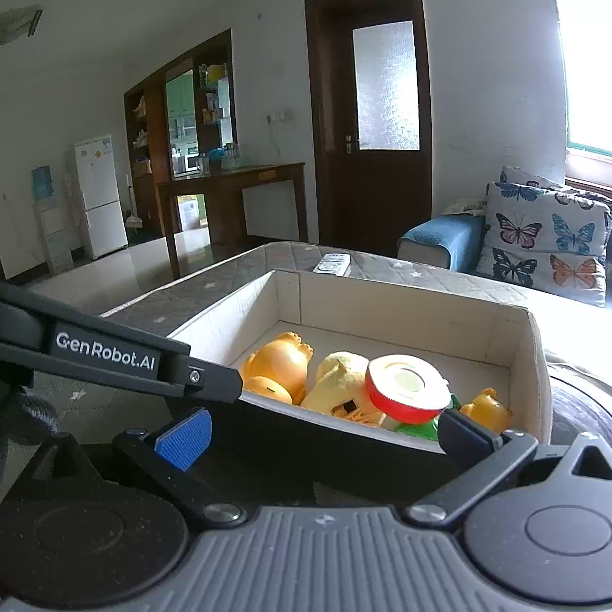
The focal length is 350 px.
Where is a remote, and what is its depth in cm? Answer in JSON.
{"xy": [334, 264], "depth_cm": 57.5}
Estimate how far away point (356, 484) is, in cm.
20.3
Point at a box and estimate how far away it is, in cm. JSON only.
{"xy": [400, 301], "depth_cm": 34.3}
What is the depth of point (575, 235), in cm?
118.9
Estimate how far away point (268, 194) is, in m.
2.596
